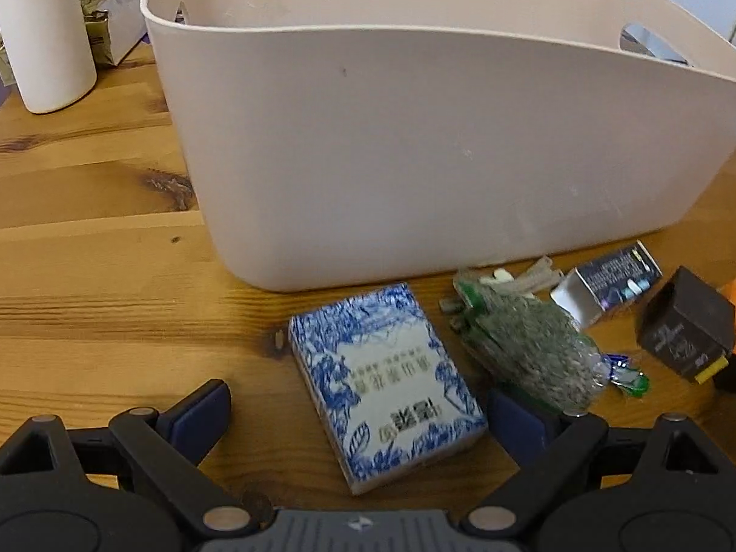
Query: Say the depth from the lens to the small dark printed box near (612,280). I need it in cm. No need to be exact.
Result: Somewhere near 18 centimeters.
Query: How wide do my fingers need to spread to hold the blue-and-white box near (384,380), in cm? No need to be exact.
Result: Close to 5 centimeters.
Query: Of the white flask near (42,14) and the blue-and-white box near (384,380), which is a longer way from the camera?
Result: The white flask is more distant.
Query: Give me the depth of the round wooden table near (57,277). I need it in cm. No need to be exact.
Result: 18 centimeters, roughly.
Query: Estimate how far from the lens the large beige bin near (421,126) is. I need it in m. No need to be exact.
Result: I'd say 0.12 meters.
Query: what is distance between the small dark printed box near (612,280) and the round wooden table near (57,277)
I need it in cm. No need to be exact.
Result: Somewhere around 26 centimeters.
